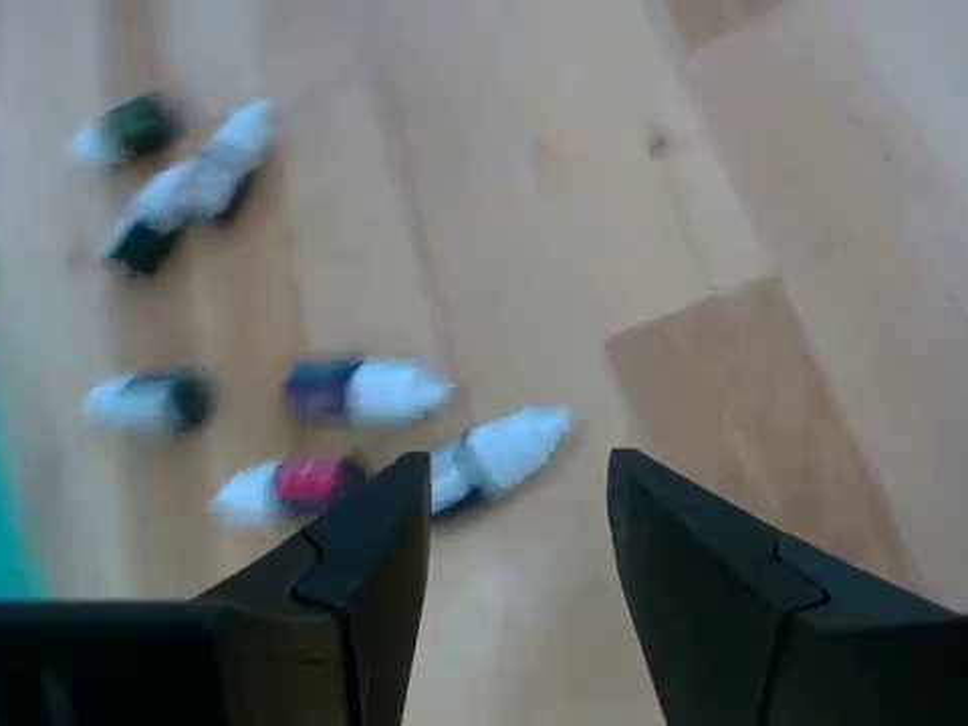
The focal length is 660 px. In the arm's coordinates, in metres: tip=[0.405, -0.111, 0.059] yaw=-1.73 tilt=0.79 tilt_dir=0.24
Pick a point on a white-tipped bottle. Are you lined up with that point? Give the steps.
White-tipped bottle: at (501, 448)
Going straight down, the gripper lands at: (597, 528)
Gap right in the image ≈ -0.019 m
Gap up in the image ≈ 0.018 m
Image right, in the arm's axes = (cos(yaw), sin(yaw)) = (cos(-1.73), sin(-1.73)) = (-0.159, -0.987)
Image up, in the arm's axes = (-sin(yaw), cos(yaw)) = (0.987, -0.159)
Move = gap right · image right + gap up · image up = -0.019 · (-0.159, -0.987) + 0.018 · (0.987, -0.159) = (0.021, 0.016) m
New position = tip + move = (0.405, -0.111) + (0.021, 0.016) = (0.426, -0.095) m
Length of the move = √(0.021² + 0.016²) = 0.026 m
Lined up (within 0.02 m)? 0.026 ≥ 0.02, so no
